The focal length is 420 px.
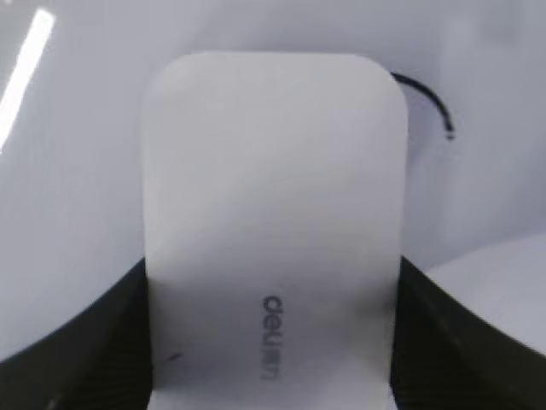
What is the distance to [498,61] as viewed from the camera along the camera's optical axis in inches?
4.93

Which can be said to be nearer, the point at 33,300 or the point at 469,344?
the point at 469,344

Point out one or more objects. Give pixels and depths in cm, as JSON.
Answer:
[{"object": "eraser", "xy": [274, 188], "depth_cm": 9.1}, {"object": "short curved black marker stroke", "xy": [434, 98], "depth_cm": 12.9}]

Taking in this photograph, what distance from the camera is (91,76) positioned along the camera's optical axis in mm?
136

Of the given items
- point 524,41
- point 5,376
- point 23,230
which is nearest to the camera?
point 5,376

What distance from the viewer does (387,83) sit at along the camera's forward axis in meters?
0.091

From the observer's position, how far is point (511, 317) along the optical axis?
0.478 ft

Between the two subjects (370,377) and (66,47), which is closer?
(370,377)

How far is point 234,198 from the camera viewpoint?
0.300 feet

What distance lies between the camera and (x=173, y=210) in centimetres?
9.2

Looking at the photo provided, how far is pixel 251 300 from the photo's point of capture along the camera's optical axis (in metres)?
0.095

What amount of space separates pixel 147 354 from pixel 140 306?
1.4 centimetres

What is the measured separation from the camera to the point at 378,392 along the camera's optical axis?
10.2 cm

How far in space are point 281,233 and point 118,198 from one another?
7.7cm

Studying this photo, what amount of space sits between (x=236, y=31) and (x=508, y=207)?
0.337 feet

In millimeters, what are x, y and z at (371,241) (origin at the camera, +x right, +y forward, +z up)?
(22, 94, -12)

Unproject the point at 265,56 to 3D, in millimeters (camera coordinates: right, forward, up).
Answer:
(-2, 89, 28)
